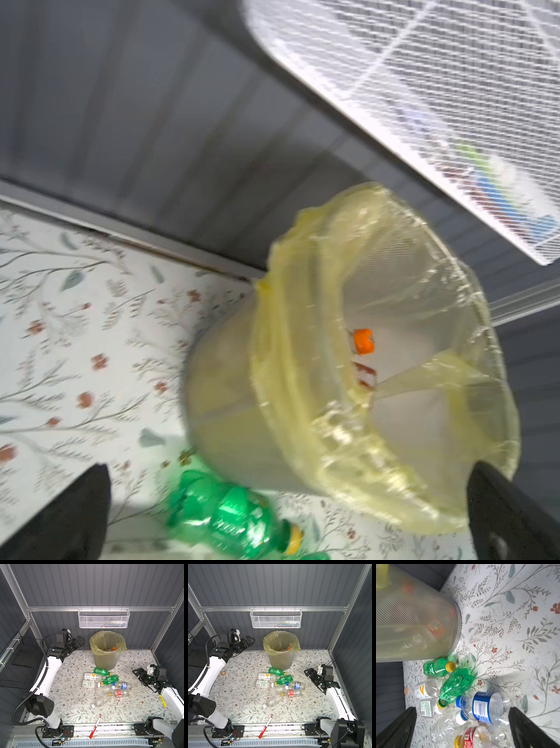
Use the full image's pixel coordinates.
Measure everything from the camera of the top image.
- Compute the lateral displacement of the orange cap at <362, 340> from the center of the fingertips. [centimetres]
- right: 10.6 cm
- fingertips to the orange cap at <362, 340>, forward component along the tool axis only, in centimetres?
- 33.5 cm
